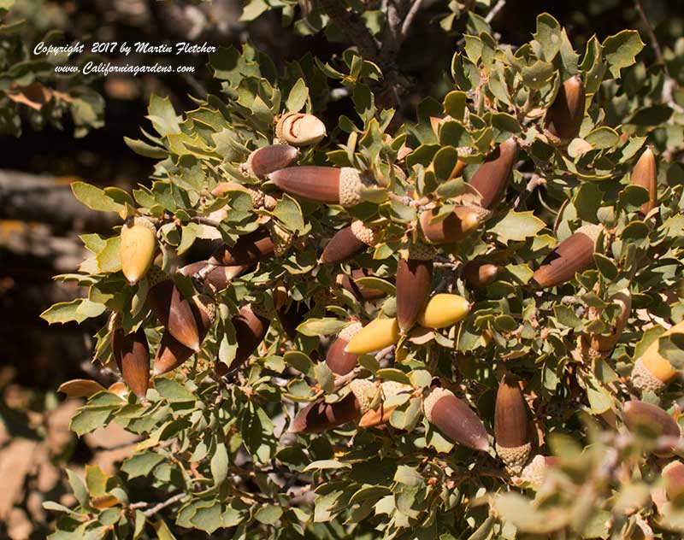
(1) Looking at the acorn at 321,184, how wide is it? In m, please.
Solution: approx. 0.011 metres
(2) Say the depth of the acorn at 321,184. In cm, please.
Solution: approx. 39.6 centimetres
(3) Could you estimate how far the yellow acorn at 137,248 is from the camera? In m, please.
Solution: approx. 0.385 metres
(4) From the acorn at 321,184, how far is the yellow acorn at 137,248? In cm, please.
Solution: approx. 6.1 centimetres
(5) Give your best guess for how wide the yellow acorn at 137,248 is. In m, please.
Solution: approx. 0.010 metres
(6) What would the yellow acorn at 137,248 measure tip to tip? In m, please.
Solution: approx. 0.021 metres
